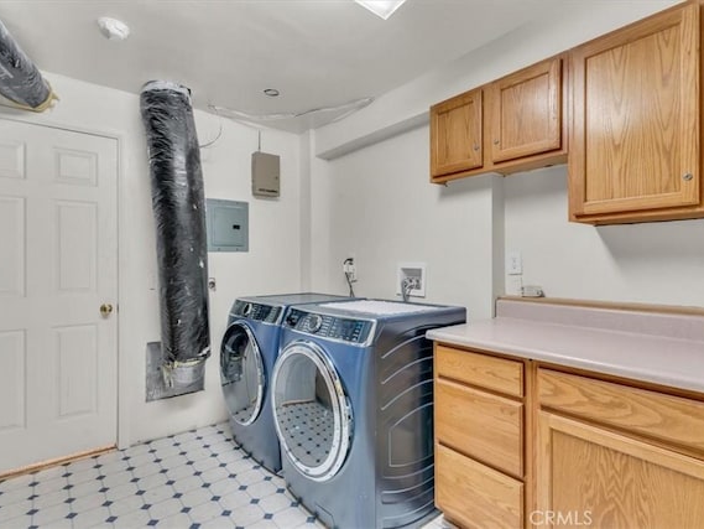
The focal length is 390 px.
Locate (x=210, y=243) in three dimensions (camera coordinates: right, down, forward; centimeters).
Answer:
(-102, -15, 277)

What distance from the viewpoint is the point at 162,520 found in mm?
1745

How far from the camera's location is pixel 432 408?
1.81 metres

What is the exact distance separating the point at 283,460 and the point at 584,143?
201 centimetres

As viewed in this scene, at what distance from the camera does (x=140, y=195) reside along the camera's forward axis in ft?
8.20

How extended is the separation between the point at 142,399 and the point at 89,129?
173cm

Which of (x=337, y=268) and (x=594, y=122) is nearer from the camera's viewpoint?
(x=594, y=122)

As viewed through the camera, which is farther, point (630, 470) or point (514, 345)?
point (514, 345)

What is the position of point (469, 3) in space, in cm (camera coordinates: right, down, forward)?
(51, -113, 169)

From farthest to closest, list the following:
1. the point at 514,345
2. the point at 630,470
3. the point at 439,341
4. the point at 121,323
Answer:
the point at 121,323
the point at 439,341
the point at 514,345
the point at 630,470

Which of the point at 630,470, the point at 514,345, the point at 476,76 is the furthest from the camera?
the point at 476,76

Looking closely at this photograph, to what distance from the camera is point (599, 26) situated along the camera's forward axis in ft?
5.38

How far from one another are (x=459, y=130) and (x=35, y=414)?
112 inches

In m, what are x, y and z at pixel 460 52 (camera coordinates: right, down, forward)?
(0.58, -1.13, 2.08)

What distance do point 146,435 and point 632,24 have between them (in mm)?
3299

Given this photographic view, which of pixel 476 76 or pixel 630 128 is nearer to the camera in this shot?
pixel 630 128

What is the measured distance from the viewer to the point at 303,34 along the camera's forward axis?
74.0 inches

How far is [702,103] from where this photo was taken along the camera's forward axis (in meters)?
1.28

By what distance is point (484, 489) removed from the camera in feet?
4.89

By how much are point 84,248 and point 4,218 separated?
1.31 feet

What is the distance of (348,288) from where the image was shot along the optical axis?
10.0ft

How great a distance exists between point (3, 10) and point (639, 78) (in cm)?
257

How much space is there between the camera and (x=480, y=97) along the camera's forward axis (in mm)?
1927
